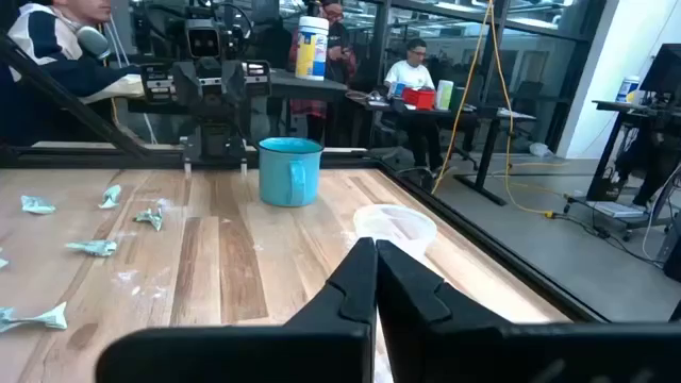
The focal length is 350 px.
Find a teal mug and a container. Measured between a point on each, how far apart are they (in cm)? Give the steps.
Teal mug: at (289, 154), depth ≈ 53.1 cm
Container: at (313, 26), depth ≈ 125.2 cm
Offset across the image ≈ 55.2 cm
Depth offset = 125.2 − 53.1 = 72.1 cm
Total distance = √(offset across the image² + depth offset²) = √(55.2² + 72.1²) = 90.8 cm
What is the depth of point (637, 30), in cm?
374.9
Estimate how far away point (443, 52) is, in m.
3.645
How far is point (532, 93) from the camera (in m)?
4.119
